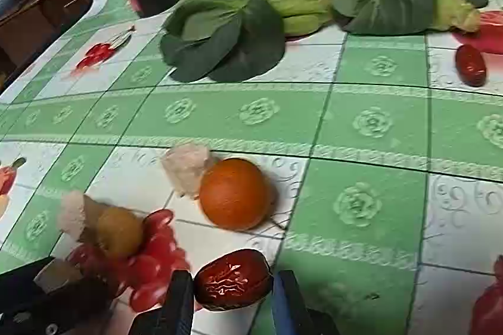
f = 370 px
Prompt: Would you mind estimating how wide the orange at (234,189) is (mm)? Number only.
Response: 31

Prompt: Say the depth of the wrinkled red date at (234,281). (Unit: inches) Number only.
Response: 5

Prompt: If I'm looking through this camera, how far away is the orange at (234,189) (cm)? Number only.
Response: 15

